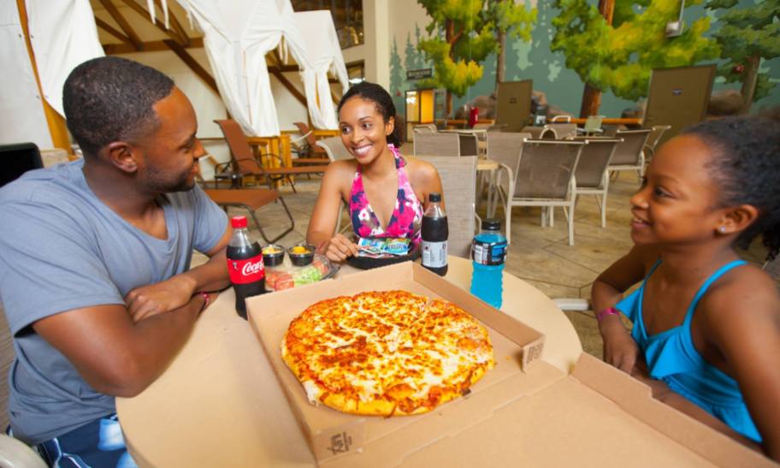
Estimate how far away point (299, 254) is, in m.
1.22
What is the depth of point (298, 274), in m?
1.18
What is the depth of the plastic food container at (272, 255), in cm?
121.5
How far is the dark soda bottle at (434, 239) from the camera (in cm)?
114.8
